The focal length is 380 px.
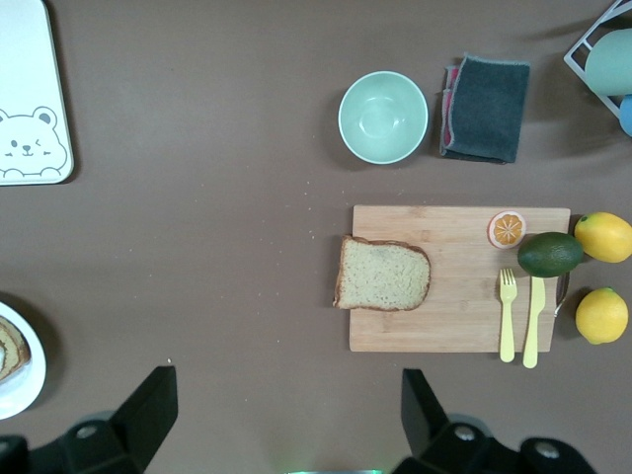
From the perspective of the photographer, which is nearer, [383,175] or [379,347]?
[383,175]

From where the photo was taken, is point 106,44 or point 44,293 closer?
point 106,44

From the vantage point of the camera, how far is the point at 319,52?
53.9cm

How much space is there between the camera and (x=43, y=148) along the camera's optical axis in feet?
1.849

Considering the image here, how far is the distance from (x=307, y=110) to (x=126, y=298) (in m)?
0.415

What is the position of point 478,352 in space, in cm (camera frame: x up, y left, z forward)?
(-18.5, -26.1, 62.0)

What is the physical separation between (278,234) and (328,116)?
0.192 metres

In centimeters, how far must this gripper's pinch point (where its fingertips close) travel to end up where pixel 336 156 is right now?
44.7

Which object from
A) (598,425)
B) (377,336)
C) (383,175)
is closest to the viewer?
(383,175)

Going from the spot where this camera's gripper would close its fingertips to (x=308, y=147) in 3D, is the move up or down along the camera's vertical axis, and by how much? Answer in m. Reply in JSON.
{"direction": "up", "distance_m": 0.195}

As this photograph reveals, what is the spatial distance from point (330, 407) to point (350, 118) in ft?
1.562

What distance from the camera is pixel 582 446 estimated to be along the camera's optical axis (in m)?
0.672

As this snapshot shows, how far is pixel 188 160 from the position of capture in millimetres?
571

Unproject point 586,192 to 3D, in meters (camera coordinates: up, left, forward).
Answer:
(0.071, -0.409, 0.578)

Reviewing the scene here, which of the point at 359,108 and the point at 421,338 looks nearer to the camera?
the point at 359,108

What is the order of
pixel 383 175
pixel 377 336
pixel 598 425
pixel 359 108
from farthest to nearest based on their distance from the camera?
pixel 598 425, pixel 377 336, pixel 383 175, pixel 359 108

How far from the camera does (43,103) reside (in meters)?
0.549

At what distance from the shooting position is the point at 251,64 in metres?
0.542

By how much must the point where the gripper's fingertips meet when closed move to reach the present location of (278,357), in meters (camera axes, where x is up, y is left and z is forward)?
(-0.140, 0.055, 0.475)

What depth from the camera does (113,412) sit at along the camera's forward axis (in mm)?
662

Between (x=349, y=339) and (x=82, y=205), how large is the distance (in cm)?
47.1

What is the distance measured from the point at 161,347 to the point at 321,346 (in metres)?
0.267

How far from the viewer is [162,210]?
58.7cm

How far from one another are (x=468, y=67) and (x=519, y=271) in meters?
0.312

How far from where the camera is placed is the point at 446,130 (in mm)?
535

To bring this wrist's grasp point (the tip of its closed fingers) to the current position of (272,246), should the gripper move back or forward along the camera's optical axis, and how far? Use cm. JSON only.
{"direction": "forward", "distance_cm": 43.6}

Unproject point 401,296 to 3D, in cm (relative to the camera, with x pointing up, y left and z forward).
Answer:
(-8.8, -12.6, 58.1)
